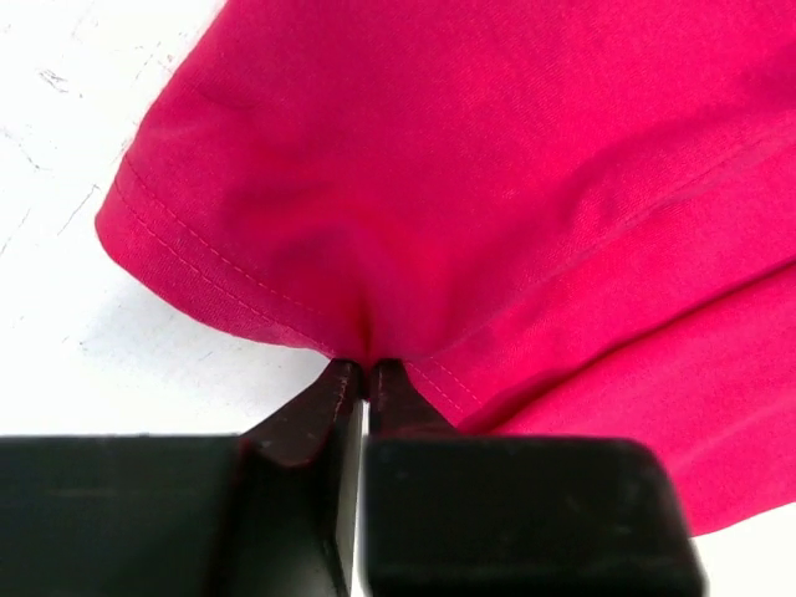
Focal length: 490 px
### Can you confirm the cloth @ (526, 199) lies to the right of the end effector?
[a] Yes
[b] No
a

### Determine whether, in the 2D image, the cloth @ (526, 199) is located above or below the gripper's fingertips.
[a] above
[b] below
a

